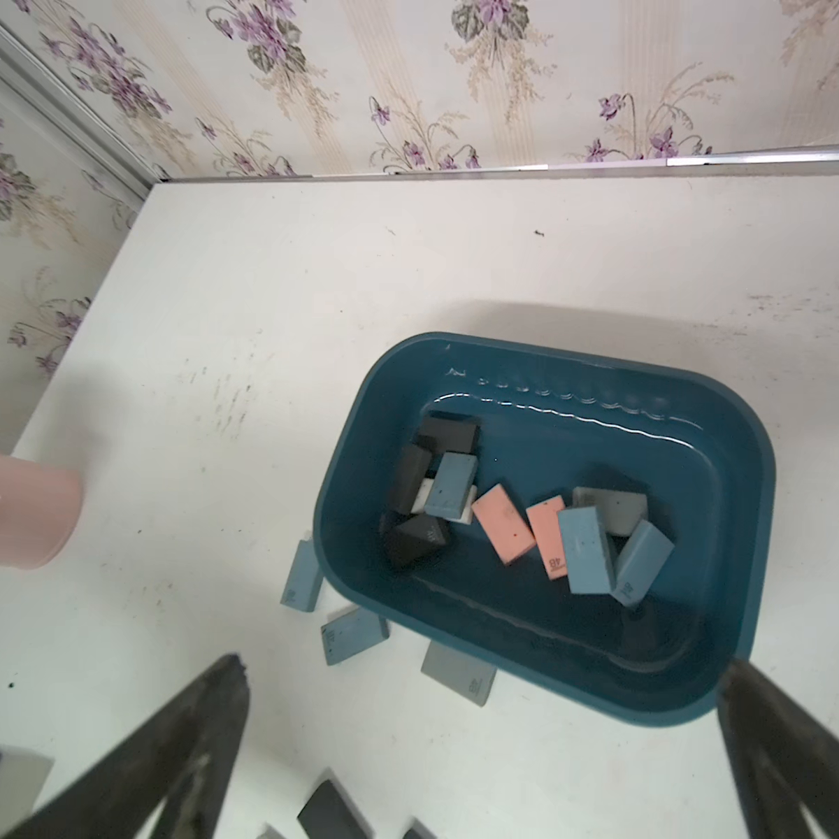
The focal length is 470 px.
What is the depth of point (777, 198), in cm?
34.5
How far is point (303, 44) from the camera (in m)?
0.416
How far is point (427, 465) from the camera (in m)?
0.330
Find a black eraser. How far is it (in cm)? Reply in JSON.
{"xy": [452, 435], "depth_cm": 34.3}
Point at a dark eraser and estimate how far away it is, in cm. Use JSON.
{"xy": [414, 459], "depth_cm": 33.1}
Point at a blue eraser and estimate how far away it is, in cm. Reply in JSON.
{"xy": [587, 546], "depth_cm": 26.4}
